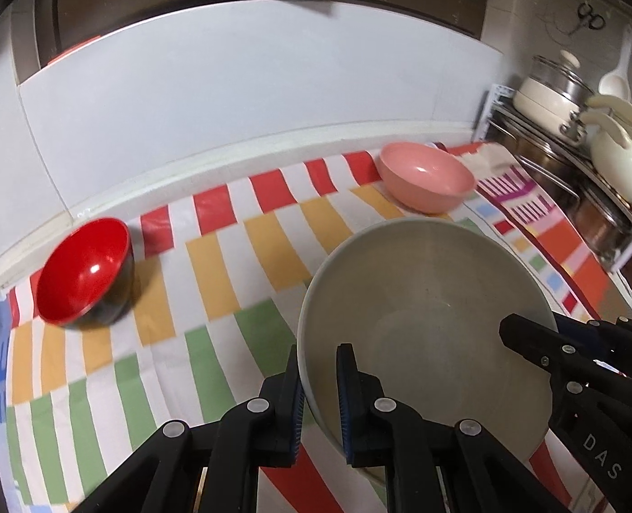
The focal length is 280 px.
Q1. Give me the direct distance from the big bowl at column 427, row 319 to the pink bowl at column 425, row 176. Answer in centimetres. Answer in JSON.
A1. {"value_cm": 25.2}

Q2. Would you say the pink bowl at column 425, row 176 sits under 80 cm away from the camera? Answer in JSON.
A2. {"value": true}

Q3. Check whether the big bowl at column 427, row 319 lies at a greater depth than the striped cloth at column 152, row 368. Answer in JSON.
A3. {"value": false}

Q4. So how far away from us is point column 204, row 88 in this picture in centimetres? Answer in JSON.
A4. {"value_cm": 23.7}

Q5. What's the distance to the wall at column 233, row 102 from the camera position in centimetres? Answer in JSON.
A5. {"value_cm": 26.5}

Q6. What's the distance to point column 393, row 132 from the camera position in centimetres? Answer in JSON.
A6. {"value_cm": 38.1}

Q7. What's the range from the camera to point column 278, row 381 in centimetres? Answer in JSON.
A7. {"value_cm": 8.6}

